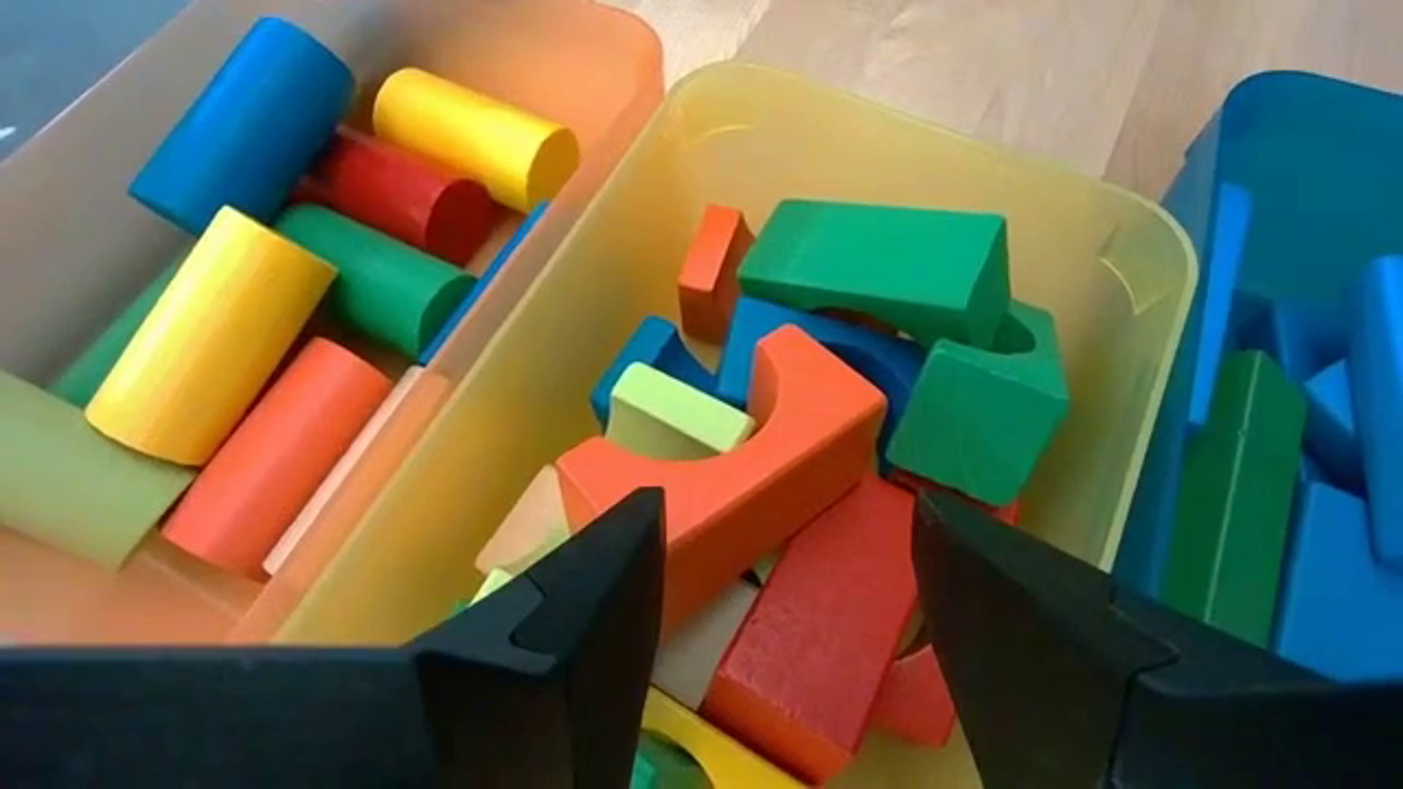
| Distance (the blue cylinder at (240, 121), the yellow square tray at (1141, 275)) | 230 millimetres |
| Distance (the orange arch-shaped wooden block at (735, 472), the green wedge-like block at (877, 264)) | 68 millimetres |
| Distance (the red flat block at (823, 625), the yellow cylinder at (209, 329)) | 159 millimetres |
